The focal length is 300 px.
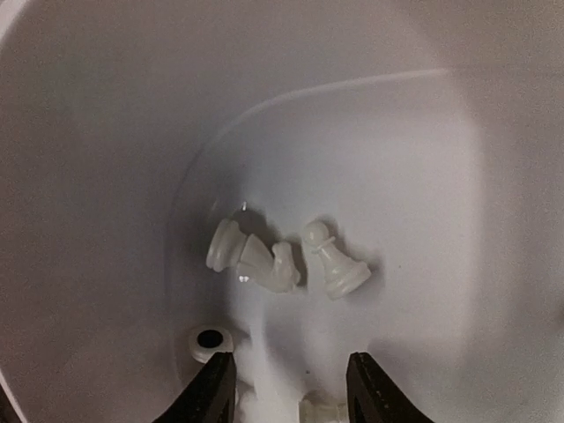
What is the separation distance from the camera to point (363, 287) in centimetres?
9.8

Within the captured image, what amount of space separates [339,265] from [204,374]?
0.182 ft

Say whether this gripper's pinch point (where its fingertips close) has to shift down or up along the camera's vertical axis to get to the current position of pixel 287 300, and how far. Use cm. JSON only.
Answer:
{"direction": "up", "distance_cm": 2.2}

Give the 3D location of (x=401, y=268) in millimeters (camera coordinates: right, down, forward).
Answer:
(38, 20, 94)

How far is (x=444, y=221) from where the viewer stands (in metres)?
0.088

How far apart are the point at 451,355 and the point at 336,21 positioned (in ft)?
0.410

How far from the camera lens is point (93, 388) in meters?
0.068

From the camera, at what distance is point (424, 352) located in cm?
9.7

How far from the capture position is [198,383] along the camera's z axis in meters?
0.071

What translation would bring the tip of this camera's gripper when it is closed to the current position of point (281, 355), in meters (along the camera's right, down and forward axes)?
(-0.004, 0.004, 0.017)

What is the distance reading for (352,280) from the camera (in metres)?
0.098

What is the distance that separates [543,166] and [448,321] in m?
0.065

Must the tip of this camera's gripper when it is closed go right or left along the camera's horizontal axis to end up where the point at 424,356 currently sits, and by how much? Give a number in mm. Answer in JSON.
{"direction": "right", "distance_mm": 51}

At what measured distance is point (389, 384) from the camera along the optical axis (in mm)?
69

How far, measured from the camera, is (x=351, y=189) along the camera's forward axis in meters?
0.093

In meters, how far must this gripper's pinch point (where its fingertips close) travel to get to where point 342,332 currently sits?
0.023

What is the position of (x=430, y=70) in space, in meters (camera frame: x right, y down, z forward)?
(0.046, -0.044, 0.081)

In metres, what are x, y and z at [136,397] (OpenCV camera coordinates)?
(-0.054, 0.067, 0.083)

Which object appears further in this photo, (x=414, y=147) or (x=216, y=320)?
(x=216, y=320)

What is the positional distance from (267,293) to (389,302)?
4.4 cm

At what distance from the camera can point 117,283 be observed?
7.7cm

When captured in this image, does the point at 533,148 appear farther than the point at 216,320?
No

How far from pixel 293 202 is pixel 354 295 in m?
0.039

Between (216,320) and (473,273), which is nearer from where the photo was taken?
(473,273)
